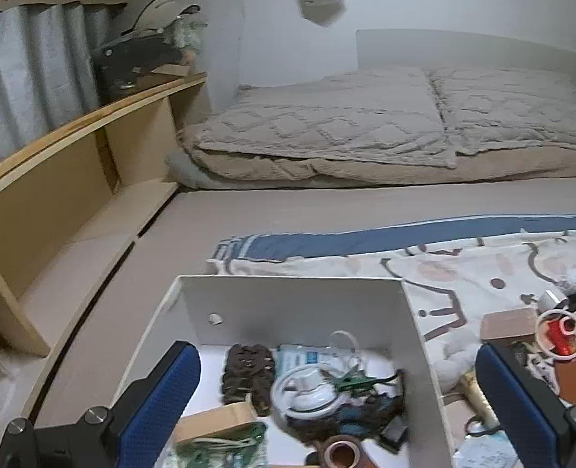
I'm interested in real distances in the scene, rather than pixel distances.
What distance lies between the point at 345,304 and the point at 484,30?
118.3 centimetres

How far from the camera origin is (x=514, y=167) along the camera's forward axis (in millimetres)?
755

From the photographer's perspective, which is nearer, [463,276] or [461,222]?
[463,276]

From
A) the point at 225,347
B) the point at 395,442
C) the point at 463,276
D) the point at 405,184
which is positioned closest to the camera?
the point at 395,442

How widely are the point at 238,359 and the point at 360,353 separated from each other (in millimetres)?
155

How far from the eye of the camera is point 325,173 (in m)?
0.83

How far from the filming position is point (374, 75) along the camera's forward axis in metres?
0.96

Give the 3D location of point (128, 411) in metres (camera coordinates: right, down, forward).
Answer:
(-0.044, 0.045, 0.071)

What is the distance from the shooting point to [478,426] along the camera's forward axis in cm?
26.2

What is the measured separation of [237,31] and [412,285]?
1060 millimetres

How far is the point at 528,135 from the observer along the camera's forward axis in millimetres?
750

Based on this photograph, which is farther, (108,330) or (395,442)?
(108,330)

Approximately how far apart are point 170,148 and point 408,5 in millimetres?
933

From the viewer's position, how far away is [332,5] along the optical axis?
951mm

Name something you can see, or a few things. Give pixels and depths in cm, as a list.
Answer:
- white box (408,312): 31.1 cm
- tape roll (341,455): 25.4 cm
- pillows (391,111): 84.0 cm
- shelf (69,161): 76.4 cm

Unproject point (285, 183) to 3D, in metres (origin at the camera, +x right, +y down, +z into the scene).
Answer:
(-0.008, -0.131, 0.861)

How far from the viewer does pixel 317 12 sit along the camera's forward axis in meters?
0.97

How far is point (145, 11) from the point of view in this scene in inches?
32.97
